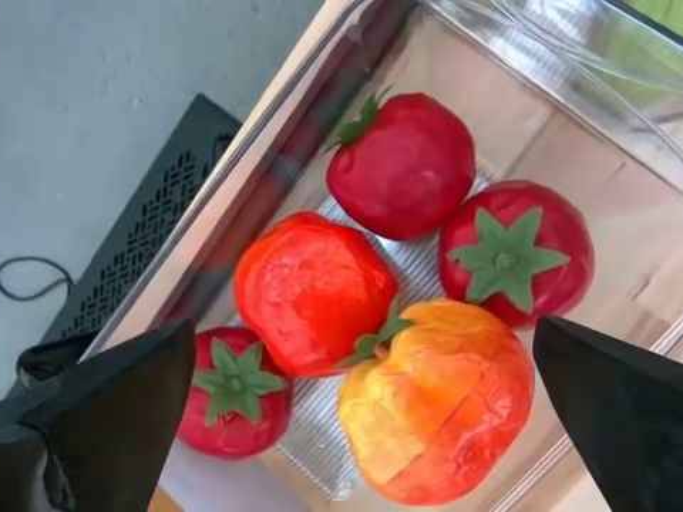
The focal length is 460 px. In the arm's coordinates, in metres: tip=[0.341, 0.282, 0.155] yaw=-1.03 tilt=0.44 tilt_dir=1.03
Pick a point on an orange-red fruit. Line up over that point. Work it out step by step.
Orange-red fruit: at (441, 406)
Spot straight below the gripper: (391, 314)
Offset right in the picture: about 0.019 m
Offset up in the picture: about -0.029 m
Picture right, in the arm's axes = (cos(yaw), sin(yaw)) = (cos(-1.03), sin(-1.03)) = (0.515, -0.857)
Picture up, in the arm's axes = (-sin(yaw), cos(yaw)) = (0.857, 0.515)
Move = offset right * picture right + offset up * picture up = 0.019 * (0.515, -0.857) + (-0.029) * (0.857, 0.515) = (-0.015, -0.031) m
Goal = tip + move = (0.341, 0.282) + (-0.015, -0.031) = (0.326, 0.251) m
Distance to move = sqrt((-0.015)^2 + (-0.031)^2) = 0.034 m
Lined up before moving (within 0.02 m)? 0.034 >= 0.02, so no
